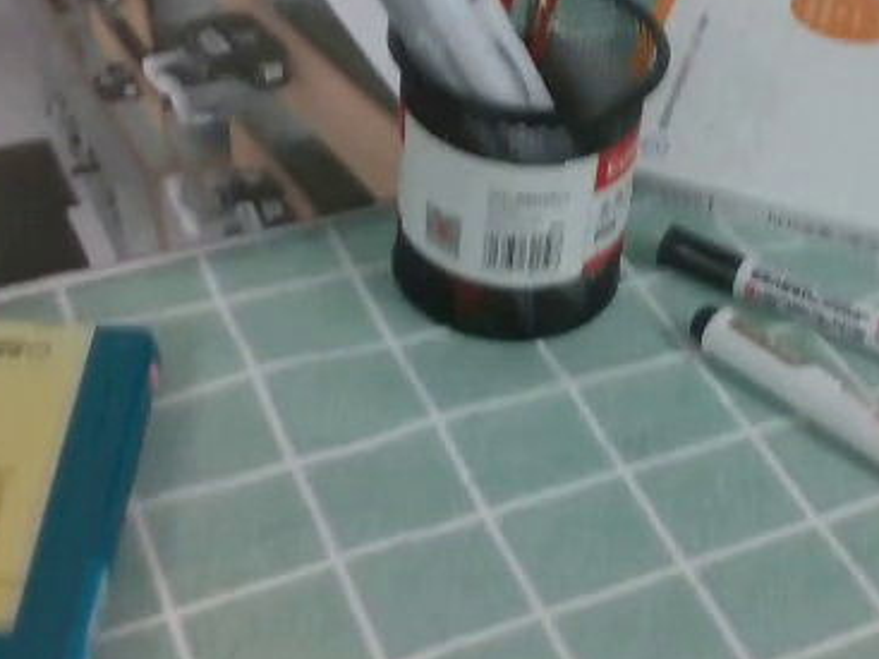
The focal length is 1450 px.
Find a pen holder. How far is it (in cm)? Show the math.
Pixel: (513, 195)
Endpoints: (403, 160), (635, 155)
Size in pixels = √((635 - 403)² + (160 - 155)²) = 232 px
Actual size ≈ 7.7 cm
Distance = focal length · actual size / size in pixels = 1450 · 7.7 / 232 = 48.1 cm
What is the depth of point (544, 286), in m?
0.495
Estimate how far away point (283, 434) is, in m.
0.465
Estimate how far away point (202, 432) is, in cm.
46.2
